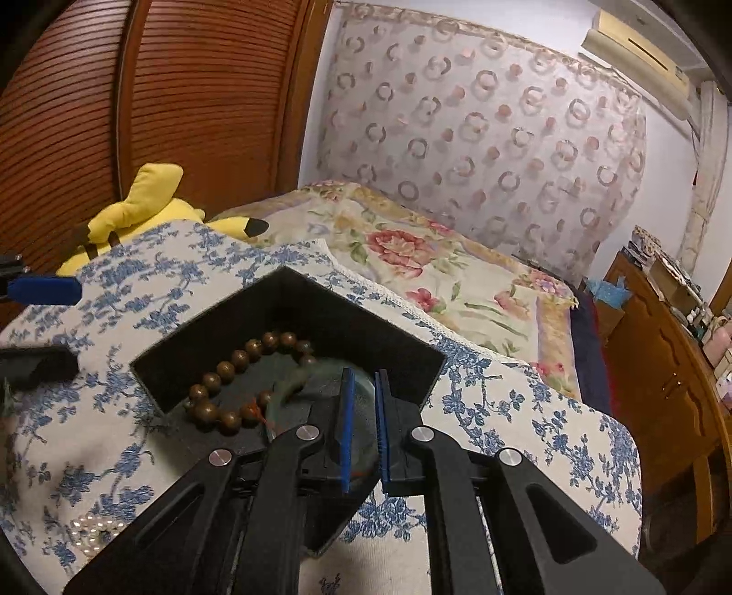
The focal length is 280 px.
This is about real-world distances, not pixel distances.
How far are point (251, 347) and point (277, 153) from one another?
118.8 centimetres

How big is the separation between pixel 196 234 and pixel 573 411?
0.481 metres

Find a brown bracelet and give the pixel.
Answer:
(238, 384)

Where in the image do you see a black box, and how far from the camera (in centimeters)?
[293,298], 19.6 centimeters

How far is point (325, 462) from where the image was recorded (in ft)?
0.235

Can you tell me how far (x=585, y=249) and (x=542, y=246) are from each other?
1.098ft

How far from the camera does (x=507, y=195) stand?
159.4cm

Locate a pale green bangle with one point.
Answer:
[361,412]

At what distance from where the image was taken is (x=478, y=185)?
1.645 metres

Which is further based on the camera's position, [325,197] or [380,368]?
[325,197]

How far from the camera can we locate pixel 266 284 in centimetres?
18.3

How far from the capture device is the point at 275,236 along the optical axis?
808 millimetres

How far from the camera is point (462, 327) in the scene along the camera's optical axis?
0.726m

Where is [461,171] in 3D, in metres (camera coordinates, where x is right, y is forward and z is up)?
(0.648, 1.644, 0.913)

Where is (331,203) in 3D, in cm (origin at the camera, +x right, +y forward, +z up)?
(-13.6, 111.4, 43.7)

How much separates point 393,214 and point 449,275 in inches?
17.60

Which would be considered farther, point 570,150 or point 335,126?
point 335,126

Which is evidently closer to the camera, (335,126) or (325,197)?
(325,197)

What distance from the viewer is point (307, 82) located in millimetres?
1472

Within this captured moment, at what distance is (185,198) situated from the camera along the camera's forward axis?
0.767 meters
